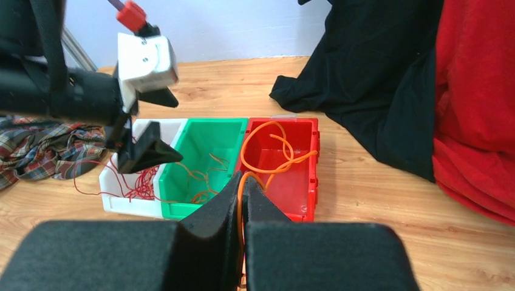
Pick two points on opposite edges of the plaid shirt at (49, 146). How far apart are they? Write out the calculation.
Physical size ≈ 11.7 cm
Opposite edges: (46, 127), (54, 178)
Size in pixels = √((54 − 46)² + (178 − 127)²) = 52 px
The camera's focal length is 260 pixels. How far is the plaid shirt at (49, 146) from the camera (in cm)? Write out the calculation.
Distance = focal length × physical size ÷ size in pixels = 260 × 11.7 ÷ 52 = 58.5 cm
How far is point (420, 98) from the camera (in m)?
0.383
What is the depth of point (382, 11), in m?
0.389
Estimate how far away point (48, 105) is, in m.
0.239
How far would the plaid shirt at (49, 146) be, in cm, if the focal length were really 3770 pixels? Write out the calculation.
Distance = focal length × physical size ÷ size in pixels = 3770 × 11.7 ÷ 52 = 848.2 cm
